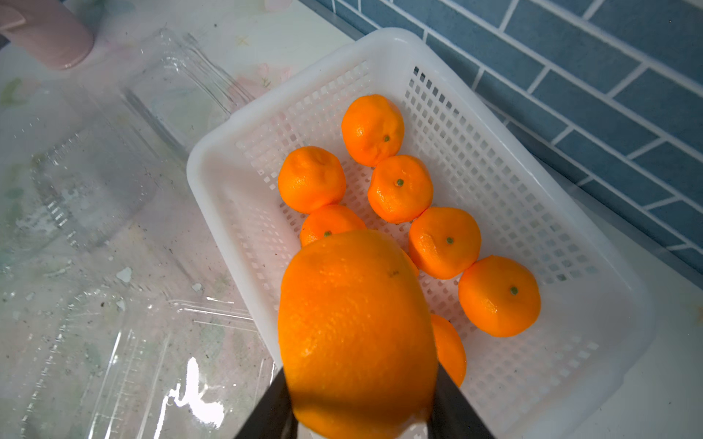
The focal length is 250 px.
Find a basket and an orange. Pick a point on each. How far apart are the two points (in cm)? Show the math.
Basket: pixel (543, 377), depth: about 21.5 cm
Orange: pixel (355, 325), depth: about 7.4 cm
Gap in the image plane: about 19.0 cm
Depth gap = 21.5 - 7.4 = 14.1 cm
Distance = sqrt(gap in the image plane^2 + depth gap^2) = sqrt(19.0^2 + 14.1^2) = 23.7 cm
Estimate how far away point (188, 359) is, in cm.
29.9
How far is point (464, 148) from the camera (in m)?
0.28
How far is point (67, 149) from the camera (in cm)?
38.9
